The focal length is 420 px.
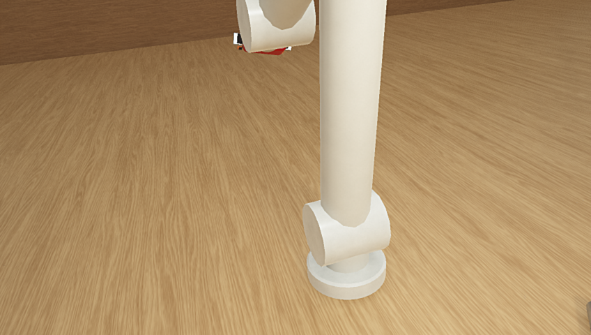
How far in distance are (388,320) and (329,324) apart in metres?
0.092

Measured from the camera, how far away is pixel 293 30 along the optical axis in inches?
28.76

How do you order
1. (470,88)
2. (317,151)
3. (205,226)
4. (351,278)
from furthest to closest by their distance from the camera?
(470,88), (317,151), (205,226), (351,278)

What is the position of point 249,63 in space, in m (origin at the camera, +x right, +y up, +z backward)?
(-0.260, 0.580, -2.354)

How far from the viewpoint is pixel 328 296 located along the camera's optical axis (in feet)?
2.339

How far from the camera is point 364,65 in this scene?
52.2cm

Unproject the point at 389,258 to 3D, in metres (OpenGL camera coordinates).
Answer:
(0.177, -0.172, -0.794)

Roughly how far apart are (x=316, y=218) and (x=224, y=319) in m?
0.228

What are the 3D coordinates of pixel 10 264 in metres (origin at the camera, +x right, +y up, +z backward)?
(-0.592, -0.200, -0.872)

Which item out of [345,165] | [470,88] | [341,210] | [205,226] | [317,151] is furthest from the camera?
[470,88]

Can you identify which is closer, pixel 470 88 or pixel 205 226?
pixel 205 226

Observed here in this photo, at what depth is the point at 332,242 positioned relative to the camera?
66.1cm

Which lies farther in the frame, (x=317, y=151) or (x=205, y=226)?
(x=317, y=151)

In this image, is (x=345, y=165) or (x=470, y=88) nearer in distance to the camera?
(x=345, y=165)

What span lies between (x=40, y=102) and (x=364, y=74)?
76.75 inches

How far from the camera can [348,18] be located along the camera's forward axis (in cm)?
49.0

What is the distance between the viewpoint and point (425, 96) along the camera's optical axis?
1613 millimetres

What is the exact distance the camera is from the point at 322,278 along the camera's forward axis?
2.327 feet

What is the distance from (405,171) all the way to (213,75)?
139.4cm

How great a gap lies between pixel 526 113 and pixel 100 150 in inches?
55.55

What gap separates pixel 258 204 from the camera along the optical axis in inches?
39.51

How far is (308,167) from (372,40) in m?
0.667

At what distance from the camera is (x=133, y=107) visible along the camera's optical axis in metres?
1.784
